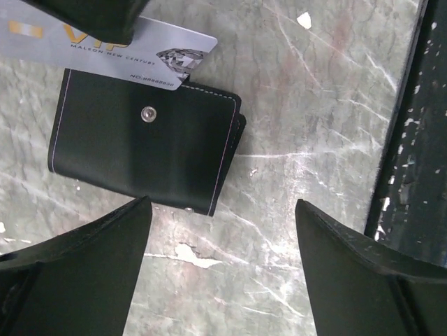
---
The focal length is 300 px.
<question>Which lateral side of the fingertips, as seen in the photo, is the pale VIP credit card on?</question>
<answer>Left.</answer>
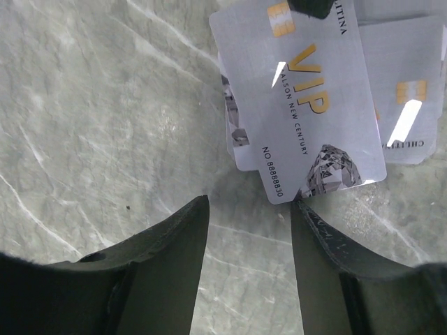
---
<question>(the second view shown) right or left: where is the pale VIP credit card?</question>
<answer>Right.</answer>
